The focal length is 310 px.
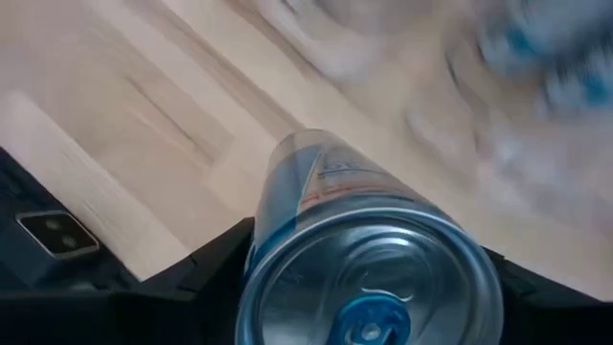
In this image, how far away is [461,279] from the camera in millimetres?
73

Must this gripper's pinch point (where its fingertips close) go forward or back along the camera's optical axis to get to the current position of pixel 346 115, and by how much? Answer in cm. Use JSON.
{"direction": "forward", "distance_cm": 16.2}

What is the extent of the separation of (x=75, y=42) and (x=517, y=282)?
0.355 m

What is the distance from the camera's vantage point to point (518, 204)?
0.871 feet

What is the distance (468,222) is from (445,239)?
0.719ft

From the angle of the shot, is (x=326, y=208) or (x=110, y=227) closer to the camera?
(x=326, y=208)

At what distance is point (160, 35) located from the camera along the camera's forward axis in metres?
0.275

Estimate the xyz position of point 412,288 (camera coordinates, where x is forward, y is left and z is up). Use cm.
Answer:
(7.4, -2.5, -2.8)

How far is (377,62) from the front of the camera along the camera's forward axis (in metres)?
0.277

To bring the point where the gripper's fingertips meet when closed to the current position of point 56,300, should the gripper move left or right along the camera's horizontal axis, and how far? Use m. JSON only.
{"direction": "left", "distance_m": 0.039}

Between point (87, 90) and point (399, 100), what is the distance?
27.4 cm

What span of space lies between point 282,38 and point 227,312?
0.848 feet

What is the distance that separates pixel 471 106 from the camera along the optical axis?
274 millimetres

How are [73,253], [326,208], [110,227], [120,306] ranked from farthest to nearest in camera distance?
1. [110,227]
2. [73,253]
3. [326,208]
4. [120,306]

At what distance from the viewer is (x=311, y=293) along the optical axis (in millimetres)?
71

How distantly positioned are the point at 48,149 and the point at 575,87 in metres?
0.430

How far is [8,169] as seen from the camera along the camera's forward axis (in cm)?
25.9

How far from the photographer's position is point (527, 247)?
0.262 m

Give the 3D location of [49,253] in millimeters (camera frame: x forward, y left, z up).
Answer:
(203, 172, -52)

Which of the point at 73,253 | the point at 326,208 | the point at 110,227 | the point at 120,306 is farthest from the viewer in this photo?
the point at 110,227

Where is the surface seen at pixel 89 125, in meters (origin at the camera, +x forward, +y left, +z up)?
(0.265, 0.189, 0.043)

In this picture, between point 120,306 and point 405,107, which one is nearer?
point 120,306

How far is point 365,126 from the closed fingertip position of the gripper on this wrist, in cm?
17.7

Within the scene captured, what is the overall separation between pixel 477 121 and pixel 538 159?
6.3 centimetres

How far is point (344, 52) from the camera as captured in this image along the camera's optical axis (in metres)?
0.278

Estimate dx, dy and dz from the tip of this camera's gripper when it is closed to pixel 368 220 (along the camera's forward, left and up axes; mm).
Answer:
(-41, -3, 8)

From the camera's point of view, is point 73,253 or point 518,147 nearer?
point 73,253
